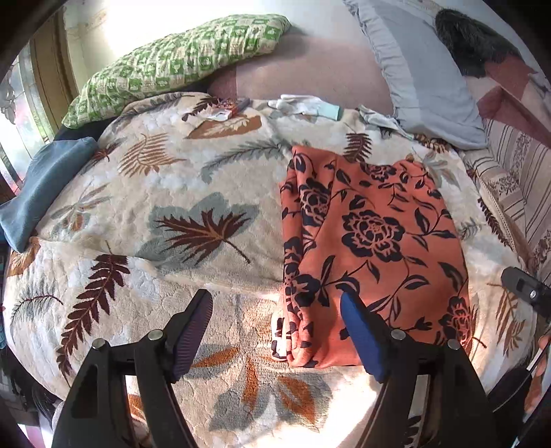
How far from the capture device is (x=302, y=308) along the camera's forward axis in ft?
0.497

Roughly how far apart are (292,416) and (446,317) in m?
0.182

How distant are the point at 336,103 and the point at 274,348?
0.569 m

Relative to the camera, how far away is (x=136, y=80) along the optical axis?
337 mm

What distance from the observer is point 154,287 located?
20.2 centimetres

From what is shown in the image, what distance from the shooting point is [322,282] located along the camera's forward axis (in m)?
0.169

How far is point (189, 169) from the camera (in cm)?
31.7

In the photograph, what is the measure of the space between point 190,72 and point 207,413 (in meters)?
0.640

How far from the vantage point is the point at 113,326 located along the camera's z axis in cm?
16.7

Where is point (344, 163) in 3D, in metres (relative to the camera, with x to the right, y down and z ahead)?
(0.093, -0.098, 0.260)

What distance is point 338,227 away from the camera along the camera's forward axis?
0.657ft

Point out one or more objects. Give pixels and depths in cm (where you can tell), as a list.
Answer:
- grey pillow (427,76)
- green checked pillow (179,65)
- leaf-patterned blanket (172,214): 26.5 cm
- folded blue cloth (41,193)

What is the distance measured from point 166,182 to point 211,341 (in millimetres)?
249

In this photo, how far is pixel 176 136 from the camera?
14.75 inches

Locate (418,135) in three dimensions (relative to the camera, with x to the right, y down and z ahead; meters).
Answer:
(0.386, -0.271, 0.421)

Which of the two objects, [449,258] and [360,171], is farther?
[360,171]

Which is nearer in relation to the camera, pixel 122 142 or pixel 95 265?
pixel 95 265

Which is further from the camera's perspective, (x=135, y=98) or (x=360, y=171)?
(x=135, y=98)
